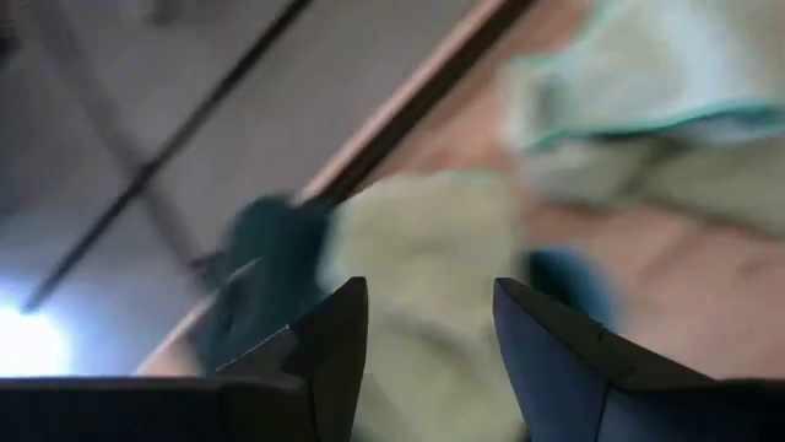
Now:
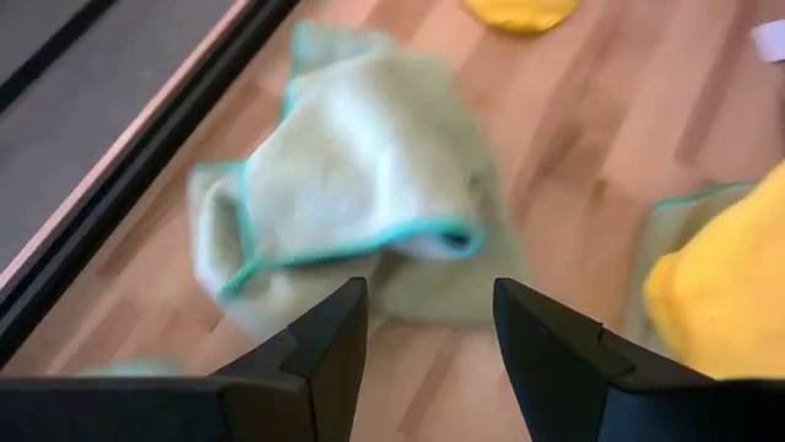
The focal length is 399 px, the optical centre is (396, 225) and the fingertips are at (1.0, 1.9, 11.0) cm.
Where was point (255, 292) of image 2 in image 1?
[551, 153]
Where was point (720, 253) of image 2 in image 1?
out of view
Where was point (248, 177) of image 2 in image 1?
[567, 66]
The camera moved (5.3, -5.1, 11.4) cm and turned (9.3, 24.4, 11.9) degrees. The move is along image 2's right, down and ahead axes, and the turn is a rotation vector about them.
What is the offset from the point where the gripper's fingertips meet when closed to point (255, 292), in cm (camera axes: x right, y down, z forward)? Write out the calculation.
Match in image 1: (551, 153)
Lens distortion: small
Corrected for the turn = (551, 153) rotated by (-9.3, -24.4, -11.9) degrees = (364, 210)
Parallax in x = 364 - 255 = 109 px
Pixels from centre = 364 - 396 = -32 px
Depth = (focal length × move right - pixels from centre × move ahead) / parallax = (399 × 5.3 - (-32) × 11.4) / 109 = (2114.7 - (-364.8)) / 109 = 2479.5 / 109 = 22.7 cm
Right of the camera = (x - centre x) × depth / focal length = (255 - 396) × 22.7 / 399 = -8.0 cm
Down from the camera = (y - centre y) × depth / focal length = (292 - 225) × 22.7 / 399 = 3.8 cm
Offset = (right, down, depth) - fingertips = (-8.0, 3.8, 22.7) - (1.0, 1.9, 11.0) = (-9.0, 1.9, 11.7) cm
Between the fingers? no
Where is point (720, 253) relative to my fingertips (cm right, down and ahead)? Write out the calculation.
Match in image 1: out of view, so can't triangulate
Estimated depth ≈ 21.5 cm
Right of the camera ≈ 17.7 cm
Down from the camera ≈ 1.6 cm
Offset = (right, down, depth) - fingertips = (17.7, 1.6, 21.5) - (1.0, 1.9, 11.0) = (16.7, -0.3, 10.5) cm
Between the fingers? no
